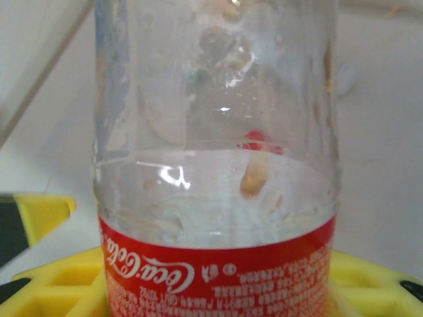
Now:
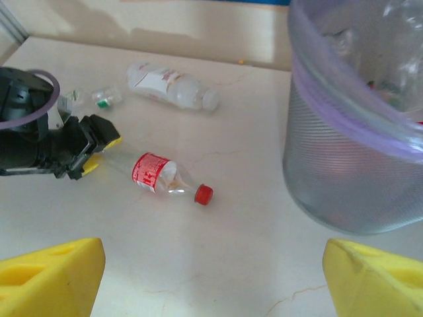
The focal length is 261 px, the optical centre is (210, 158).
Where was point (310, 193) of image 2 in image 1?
out of view
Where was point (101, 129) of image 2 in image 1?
moved
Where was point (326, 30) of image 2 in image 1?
out of view
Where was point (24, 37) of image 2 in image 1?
out of view
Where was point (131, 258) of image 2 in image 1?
hidden
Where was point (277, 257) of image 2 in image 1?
out of view
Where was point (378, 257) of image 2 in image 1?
on the gripper
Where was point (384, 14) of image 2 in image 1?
out of view
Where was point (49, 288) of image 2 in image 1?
on the gripper
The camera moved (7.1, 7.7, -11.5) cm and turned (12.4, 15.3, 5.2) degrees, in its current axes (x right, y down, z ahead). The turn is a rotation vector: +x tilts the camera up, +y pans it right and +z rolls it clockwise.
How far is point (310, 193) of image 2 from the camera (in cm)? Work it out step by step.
Match in image 1: out of view, so can't triangulate
Estimated depth ≈ 35.2 cm
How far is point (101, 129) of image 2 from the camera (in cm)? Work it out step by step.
Match in image 1: it moved, so can't triangulate
Estimated depth ≈ 41.5 cm
